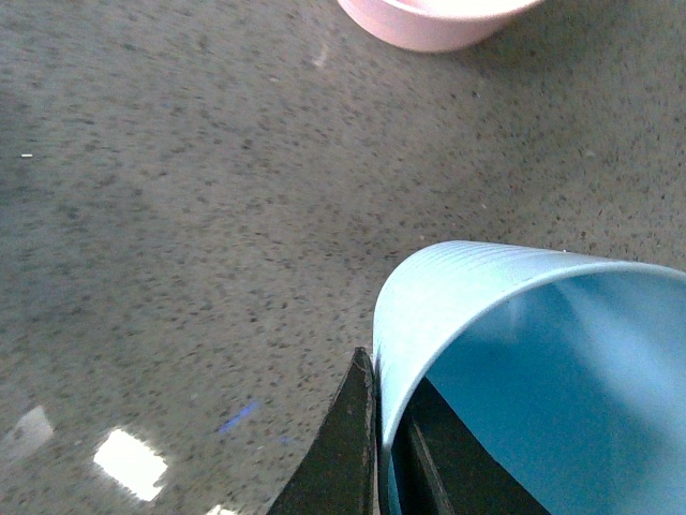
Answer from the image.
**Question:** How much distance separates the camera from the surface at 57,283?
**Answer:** 176 millimetres

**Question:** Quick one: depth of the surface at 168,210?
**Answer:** 182 millimetres

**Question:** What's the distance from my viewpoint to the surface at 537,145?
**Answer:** 199 millimetres

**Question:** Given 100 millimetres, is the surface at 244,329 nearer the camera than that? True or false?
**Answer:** false

